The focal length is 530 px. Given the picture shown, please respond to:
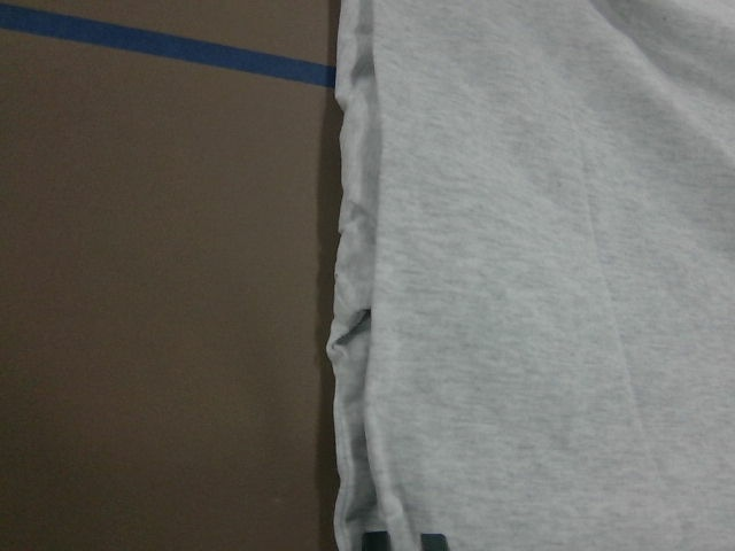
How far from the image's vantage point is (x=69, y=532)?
0.469ft

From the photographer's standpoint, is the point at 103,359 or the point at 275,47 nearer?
the point at 103,359

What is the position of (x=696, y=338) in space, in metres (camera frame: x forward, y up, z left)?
(0.227, -0.025, -0.140)

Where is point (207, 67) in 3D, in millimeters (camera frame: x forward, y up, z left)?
(197, 78, 59)

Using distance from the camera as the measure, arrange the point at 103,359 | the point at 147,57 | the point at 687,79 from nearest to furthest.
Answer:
the point at 103,359 → the point at 147,57 → the point at 687,79

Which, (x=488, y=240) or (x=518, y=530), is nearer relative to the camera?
(x=518, y=530)

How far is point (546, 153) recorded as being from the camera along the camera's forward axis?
0.224m

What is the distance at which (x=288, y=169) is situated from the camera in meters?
0.194

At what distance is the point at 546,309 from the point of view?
199mm

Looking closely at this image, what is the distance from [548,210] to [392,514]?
0.430ft

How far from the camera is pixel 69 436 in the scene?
149 mm

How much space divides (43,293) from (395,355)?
10.8cm

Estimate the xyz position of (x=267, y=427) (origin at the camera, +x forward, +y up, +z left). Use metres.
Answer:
(0.166, -0.046, 0.031)

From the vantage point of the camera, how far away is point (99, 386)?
155 mm

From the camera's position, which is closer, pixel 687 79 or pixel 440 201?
pixel 440 201

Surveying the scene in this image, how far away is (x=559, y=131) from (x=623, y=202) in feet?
0.141

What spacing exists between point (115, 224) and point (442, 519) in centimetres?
13.7

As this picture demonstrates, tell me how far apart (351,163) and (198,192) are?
55 mm

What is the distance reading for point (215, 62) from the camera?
0.199 metres

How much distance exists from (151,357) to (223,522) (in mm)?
53

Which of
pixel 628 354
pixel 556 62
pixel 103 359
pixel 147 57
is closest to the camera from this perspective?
pixel 103 359

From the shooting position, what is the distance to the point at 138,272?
0.168m

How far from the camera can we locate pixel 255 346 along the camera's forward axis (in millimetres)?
172
